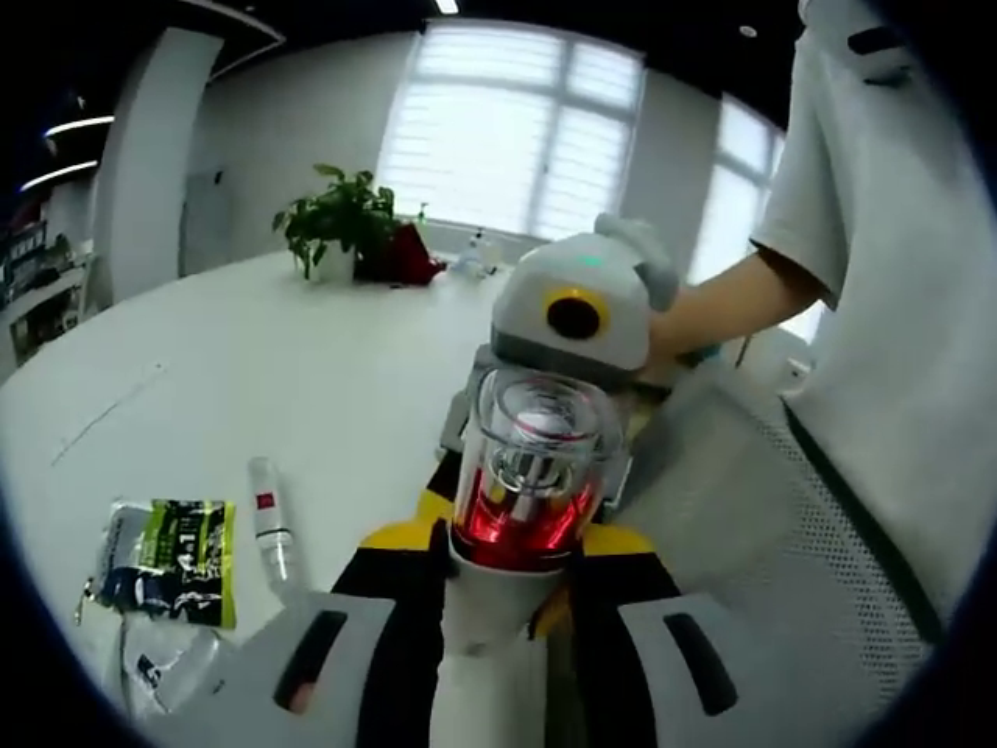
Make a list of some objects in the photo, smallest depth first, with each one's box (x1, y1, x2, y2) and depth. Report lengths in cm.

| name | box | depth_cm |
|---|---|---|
| clear plastic bottle | [248, 457, 302, 602] | 16.4 |
| green potted plant | [273, 164, 399, 282] | 72.6 |
| red bag | [355, 223, 447, 285] | 93.1 |
| clear plastic bottle | [478, 235, 503, 274] | 148.2 |

